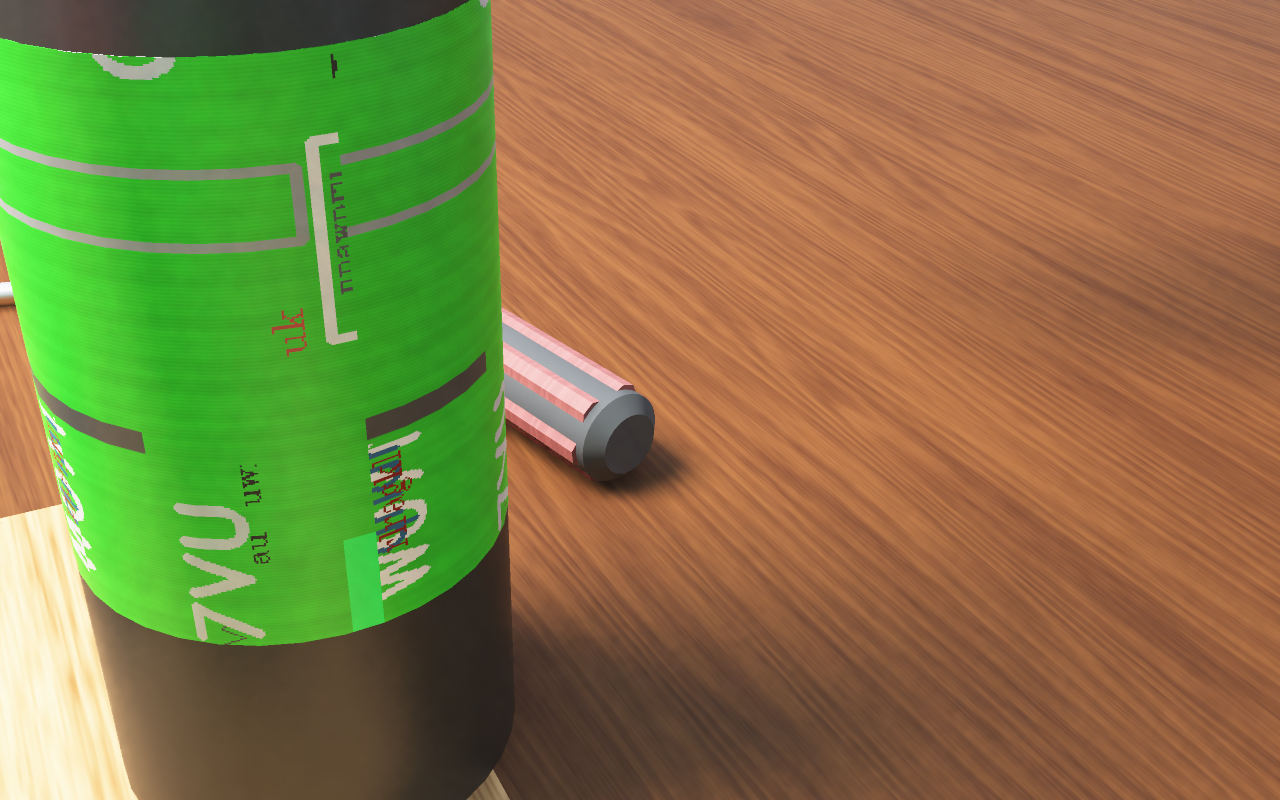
Measured from the camera, pixel 111,311 is 156 mm away.
Seen from the camera, pixel 1166,306 lies at a depth of 351 mm.
In this photo, of pixel 559,407 and pixel 424,430, the one closer to the camera is pixel 424,430.
In the depth comparison of pixel 531,467 and pixel 1269,692, the closer one is pixel 1269,692.
In this image, the depth of pixel 419,263 is roughly 163 mm.
